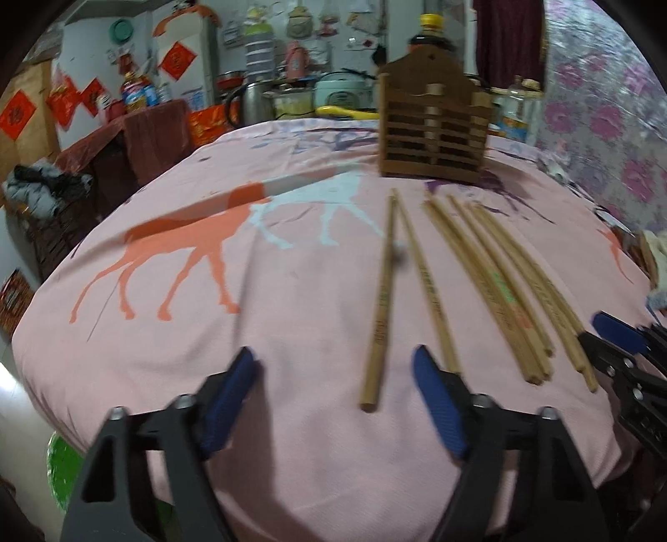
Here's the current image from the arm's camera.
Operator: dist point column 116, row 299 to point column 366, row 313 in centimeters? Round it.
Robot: Somewhere around 19 centimetres.
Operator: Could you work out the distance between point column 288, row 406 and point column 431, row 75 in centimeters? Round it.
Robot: Around 40 centimetres, point to point.
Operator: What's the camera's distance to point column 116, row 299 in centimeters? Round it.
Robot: It's about 15 centimetres away.
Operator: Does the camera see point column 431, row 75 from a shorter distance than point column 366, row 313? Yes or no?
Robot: No
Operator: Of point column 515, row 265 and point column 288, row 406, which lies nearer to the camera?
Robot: Point column 288, row 406 is closer to the camera.
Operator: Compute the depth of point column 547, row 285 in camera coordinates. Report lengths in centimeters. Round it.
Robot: The camera is 16 centimetres from point column 547, row 285.
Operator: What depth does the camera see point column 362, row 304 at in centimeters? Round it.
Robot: I'd say 15 centimetres.
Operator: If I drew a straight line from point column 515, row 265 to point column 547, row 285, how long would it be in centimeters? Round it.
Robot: Roughly 3 centimetres.
